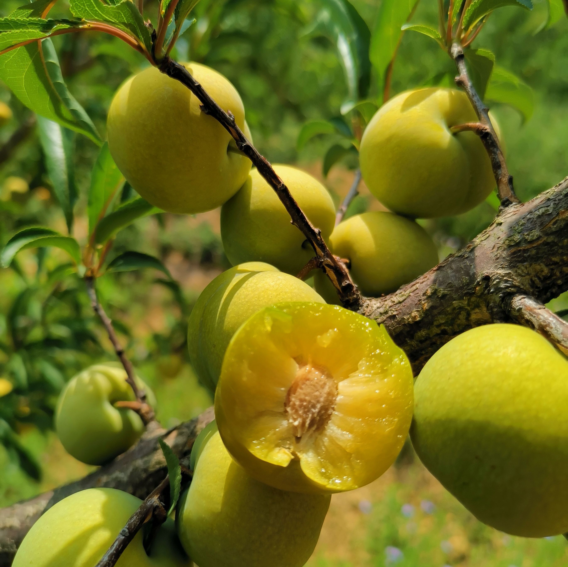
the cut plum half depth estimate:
0.18 meters
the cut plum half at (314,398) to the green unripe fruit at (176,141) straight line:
0.09 meters
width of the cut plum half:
0.05 meters
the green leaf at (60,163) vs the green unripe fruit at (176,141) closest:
the green unripe fruit
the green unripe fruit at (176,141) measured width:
0.05 meters
